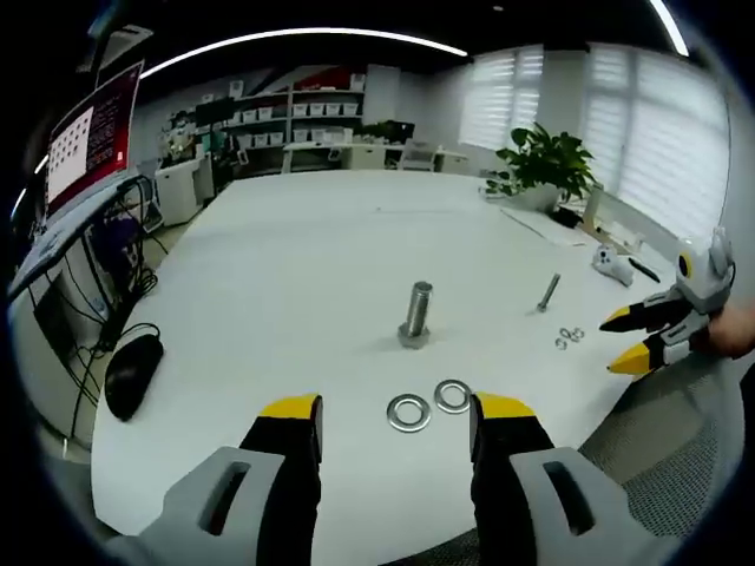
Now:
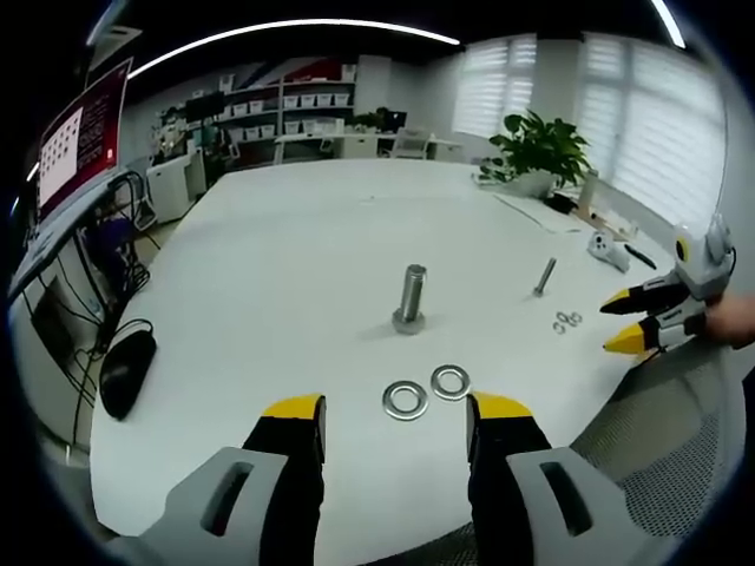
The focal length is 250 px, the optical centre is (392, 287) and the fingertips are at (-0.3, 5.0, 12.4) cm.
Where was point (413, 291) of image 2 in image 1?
[419, 307]
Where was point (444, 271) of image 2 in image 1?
[449, 287]
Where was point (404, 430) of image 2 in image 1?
[407, 442]
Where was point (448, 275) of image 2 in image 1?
[454, 290]
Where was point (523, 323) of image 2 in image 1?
[525, 339]
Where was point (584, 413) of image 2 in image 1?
[584, 426]
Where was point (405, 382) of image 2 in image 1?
[409, 395]
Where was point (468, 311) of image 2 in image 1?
[472, 327]
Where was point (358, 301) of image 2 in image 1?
[364, 314]
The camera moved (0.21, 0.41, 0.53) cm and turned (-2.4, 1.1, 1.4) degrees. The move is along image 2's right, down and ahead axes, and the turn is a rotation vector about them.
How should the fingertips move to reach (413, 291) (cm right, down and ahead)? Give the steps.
Match in image 1: (419, 307)
Lens distortion: small
With the camera's turn undone = (419, 307) rotated by (2.4, -1.1, -1.4) degrees = (414, 296)
Shift in y = 296 - 291 = 5 px, too small to triangulate
Depth by eye ≈ 22.3 cm
Right of the camera = (x - centre x) * depth / focal length = (413 - 392) * 22.3 / 250 = 1.9 cm
Down from the camera = (y - centre y) * depth / focal length = (291 - 287) * 22.3 / 250 = 0.4 cm
From the fingertips = (right, down, depth) - fingertips = (1.9, 0.4, 22.3) - (-0.3, 5.0, 12.4) = (2.2, -4.6, 9.9) cm
Between the fingers? no
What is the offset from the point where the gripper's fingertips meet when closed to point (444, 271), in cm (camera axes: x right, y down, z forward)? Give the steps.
Match in image 1: (449, 287)
Lens distortion: small
With the camera's turn undone = (449, 287) rotated by (2.4, -1.1, -1.4) degrees = (444, 275)
Shift in y = 275 - 271 = 4 px, too small to triangulate
Depth by eye ≈ 34.3 cm
Right of the camera = (x - centre x) * depth / focal length = (444 - 392) * 34.3 / 250 = 7.1 cm
Down from the camera = (y - centre y) * depth / focal length = (271 - 287) * 34.3 / 250 = -2.2 cm
From the fingertips = (right, down, depth) - fingertips = (7.1, -2.2, 34.3) - (-0.3, 5.0, 12.4) = (7.4, -7.2, 21.9) cm
Between the fingers? no
